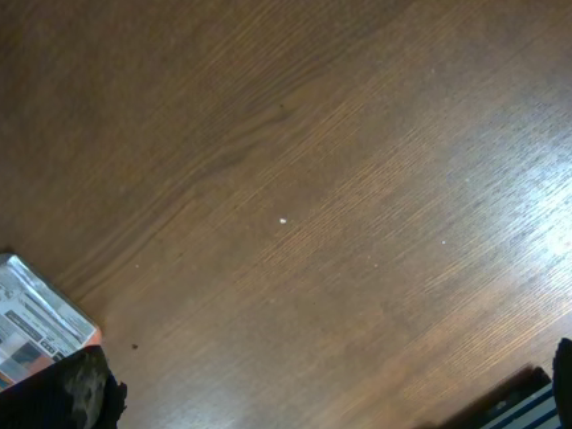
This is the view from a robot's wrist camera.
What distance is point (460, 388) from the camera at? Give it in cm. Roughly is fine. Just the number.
39
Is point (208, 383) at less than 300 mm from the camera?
no
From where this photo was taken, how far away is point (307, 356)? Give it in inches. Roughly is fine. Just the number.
15
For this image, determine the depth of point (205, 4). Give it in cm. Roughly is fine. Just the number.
31
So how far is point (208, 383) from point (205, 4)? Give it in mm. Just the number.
323
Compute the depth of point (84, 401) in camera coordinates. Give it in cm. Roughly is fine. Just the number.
9
